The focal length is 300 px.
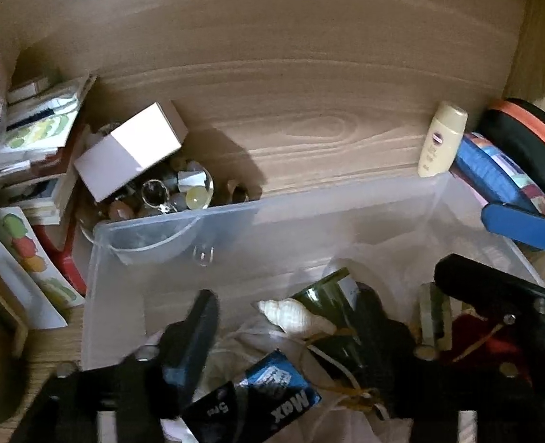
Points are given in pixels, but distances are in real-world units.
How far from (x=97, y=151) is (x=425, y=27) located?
0.315m

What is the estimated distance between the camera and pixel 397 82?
0.266m

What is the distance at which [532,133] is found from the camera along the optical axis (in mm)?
227

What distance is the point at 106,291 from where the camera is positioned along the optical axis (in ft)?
0.455

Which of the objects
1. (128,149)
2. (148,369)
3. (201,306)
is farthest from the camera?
(128,149)

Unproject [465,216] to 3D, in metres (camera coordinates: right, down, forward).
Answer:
(0.147, -0.003, 0.191)

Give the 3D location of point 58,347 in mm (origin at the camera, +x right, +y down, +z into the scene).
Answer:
(-162, 94, 164)

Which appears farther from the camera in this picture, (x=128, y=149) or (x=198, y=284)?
(x=198, y=284)

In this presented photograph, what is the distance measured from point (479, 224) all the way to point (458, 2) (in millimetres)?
246

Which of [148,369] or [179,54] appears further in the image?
[179,54]

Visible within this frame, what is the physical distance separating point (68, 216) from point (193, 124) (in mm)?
130

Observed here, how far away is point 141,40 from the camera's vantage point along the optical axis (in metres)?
0.178

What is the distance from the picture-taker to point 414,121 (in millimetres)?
306

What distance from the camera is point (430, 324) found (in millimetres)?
131

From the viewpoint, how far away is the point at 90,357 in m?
0.100

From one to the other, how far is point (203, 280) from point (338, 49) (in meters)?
0.227

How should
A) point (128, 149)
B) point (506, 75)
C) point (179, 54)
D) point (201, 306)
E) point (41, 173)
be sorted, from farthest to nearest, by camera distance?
point (506, 75)
point (179, 54)
point (128, 149)
point (41, 173)
point (201, 306)

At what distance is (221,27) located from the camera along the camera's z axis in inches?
7.51

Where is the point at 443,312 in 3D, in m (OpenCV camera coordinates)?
(0.091, 0.049, 0.134)

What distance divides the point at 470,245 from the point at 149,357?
221 millimetres

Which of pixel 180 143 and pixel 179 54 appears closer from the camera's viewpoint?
pixel 180 143

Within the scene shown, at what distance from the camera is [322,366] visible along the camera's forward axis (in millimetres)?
125

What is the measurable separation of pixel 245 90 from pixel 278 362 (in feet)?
0.698
